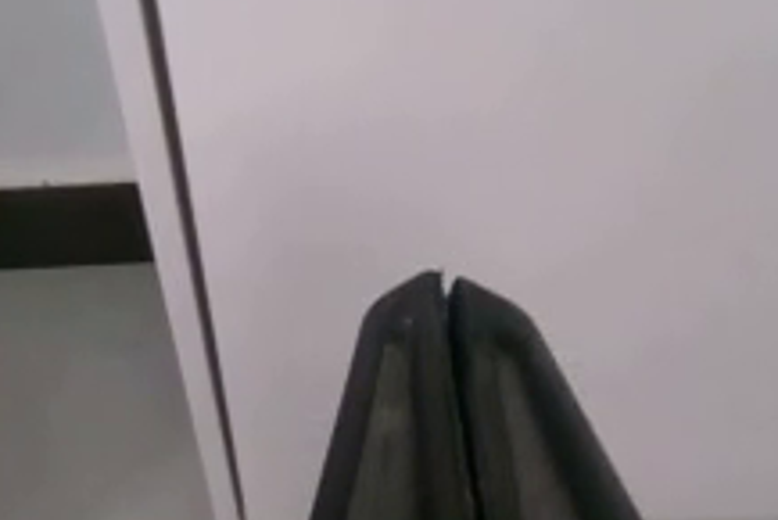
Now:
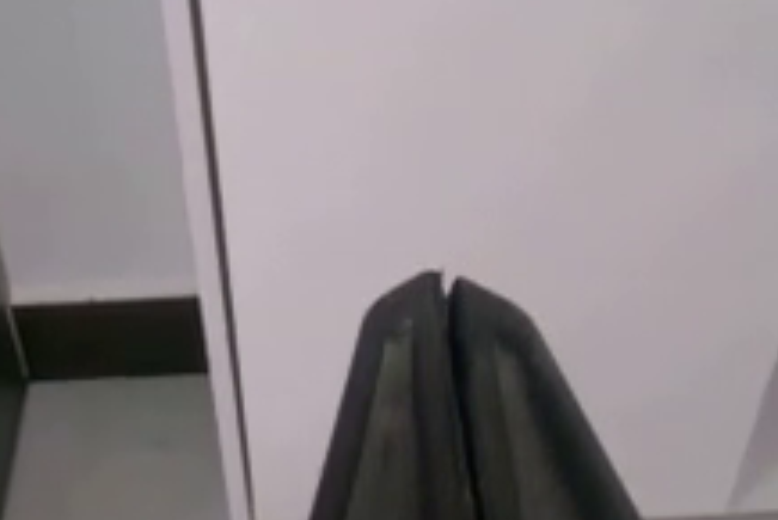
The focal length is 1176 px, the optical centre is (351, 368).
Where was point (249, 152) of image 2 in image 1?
[239, 152]
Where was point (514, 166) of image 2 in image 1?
[613, 168]
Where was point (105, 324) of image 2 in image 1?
[69, 206]
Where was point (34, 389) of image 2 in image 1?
out of view
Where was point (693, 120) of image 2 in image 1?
out of view
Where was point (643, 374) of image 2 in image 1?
[743, 387]
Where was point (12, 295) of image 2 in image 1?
out of view
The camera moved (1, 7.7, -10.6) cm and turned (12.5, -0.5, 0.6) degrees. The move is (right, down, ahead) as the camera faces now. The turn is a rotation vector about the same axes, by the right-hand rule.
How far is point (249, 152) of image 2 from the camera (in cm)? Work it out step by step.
Same point in image 1: (239, 152)
Lens distortion: small
Corrected for the turn = (239, 152) rotated by (-12.5, 0.5, -0.6) degrees = (250, 412)
Shift in y = 412 - 152 = 260 px
Pixels from centre = 412 - 368 = 44 px
Depth = (focal length * move down - pixels from centre * move ahead) / shift = (1176 * 7.7 - 44 * (-10.6)) / 260 = (9055.2 - (-466.4)) / 260 = 9521.6 / 260 = 36.6 cm
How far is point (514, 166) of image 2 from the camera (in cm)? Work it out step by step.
Same point in image 1: (613, 168)
Lens distortion: small
Corrected for the turn = (613, 168) rotated by (-12.5, 0.5, -0.6) degrees = (620, 424)
Shift in y = 424 - 166 = 258 px
Pixels from centre = 424 - 368 = 56 px
Depth = (focal length * move down - pixels from centre * move ahead) / shift = (1176 * 7.7 - 56 * (-10.6)) / 258 = (9055.2 - (-593.6)) / 258 = 9648.8 / 258 = 37.4 cm
